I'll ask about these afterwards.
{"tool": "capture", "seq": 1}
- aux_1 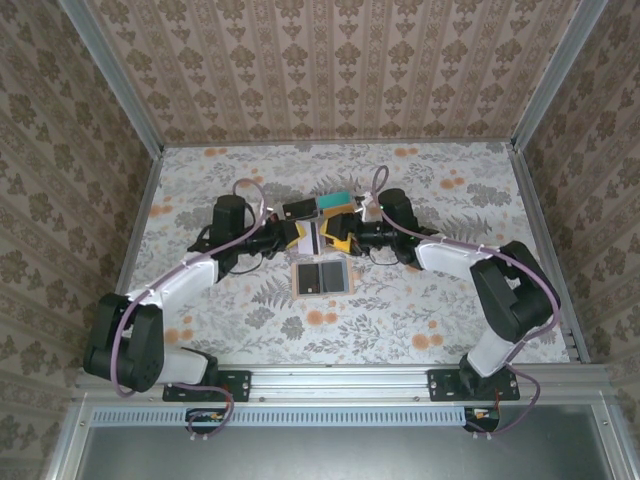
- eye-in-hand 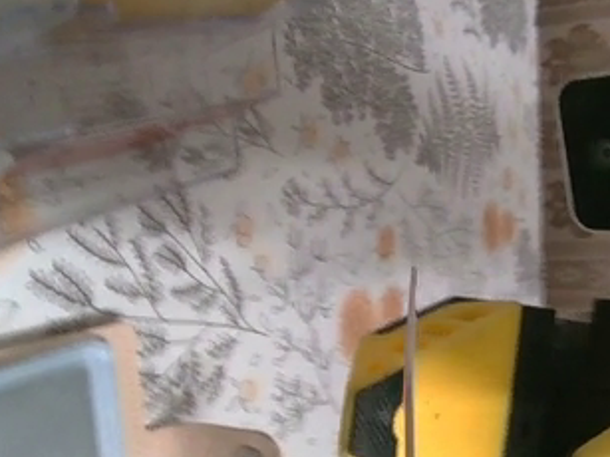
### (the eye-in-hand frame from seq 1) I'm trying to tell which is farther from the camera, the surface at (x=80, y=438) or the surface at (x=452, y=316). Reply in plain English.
The surface at (x=80, y=438) lies farther out.

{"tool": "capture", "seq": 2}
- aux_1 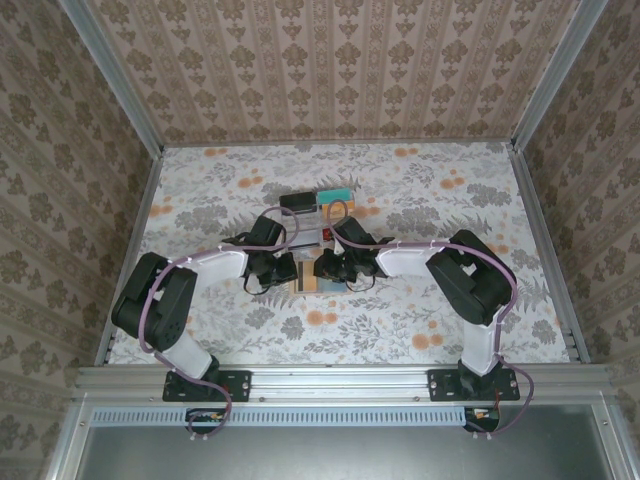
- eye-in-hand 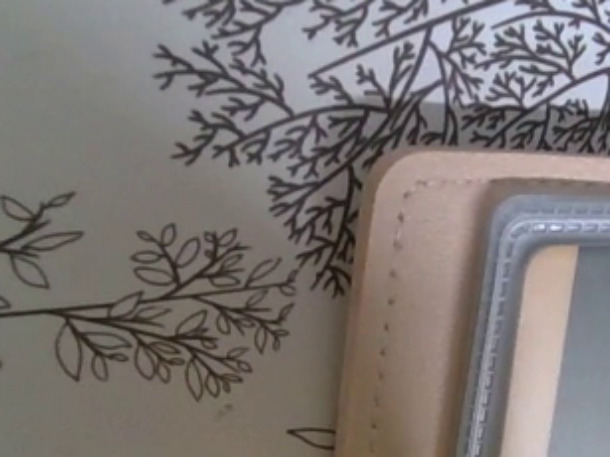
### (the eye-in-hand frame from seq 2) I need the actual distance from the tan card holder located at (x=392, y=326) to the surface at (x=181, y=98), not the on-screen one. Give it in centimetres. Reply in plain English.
About 3.1 cm, straight-line.

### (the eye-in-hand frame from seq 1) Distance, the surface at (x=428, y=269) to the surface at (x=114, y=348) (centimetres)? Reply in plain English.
Looks like 26.6 cm.

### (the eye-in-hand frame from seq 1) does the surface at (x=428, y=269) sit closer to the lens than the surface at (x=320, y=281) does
no

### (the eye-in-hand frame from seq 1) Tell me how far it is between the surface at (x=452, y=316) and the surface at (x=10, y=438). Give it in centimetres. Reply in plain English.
Estimated: 12.8 cm.

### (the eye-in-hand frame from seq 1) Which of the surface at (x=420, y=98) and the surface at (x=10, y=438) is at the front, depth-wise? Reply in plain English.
The surface at (x=10, y=438).

